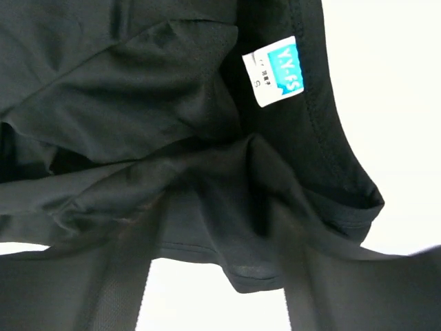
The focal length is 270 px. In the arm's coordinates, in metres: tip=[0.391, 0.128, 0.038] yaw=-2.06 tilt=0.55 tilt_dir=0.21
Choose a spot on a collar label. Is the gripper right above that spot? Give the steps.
Collar label: at (274, 71)
Going straight down, the gripper lands at: (216, 198)
Gap right in the picture ≈ 0.023 m
Gap up in the picture ≈ 0.065 m
Picture right, in the arm's axes = (cos(yaw), sin(yaw)) = (cos(-2.06), sin(-2.06)) = (-0.470, -0.883)
Picture up, in the arm's axes = (-sin(yaw), cos(yaw)) = (0.883, -0.470)
Move = gap right × picture right + gap up × picture up = 0.023 × (-0.470, -0.883) + 0.065 × (0.883, -0.470) = (0.047, -0.051) m
Goal = tip + move = (0.391, 0.128) + (0.047, -0.051) = (0.438, 0.077) m
Distance to move = √(0.047² + (-0.051)²) = 0.069 m
Lined up (within 0.02 m)? 0.069 ≥ 0.02, so no
